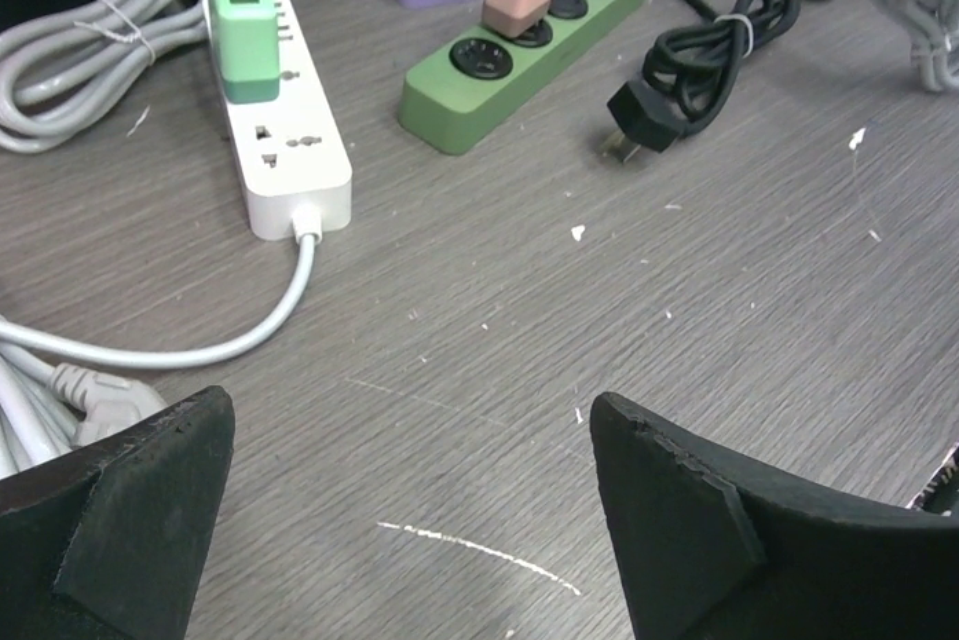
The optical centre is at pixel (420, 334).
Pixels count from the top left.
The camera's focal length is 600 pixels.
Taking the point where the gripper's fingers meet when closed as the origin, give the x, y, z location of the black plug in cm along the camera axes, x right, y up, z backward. (12.3, 12.8, -16.2)
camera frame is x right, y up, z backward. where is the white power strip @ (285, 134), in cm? (-6.4, 9.5, -28.0)
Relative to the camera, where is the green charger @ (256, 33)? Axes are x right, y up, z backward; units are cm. (-7.2, 13.1, -25.8)
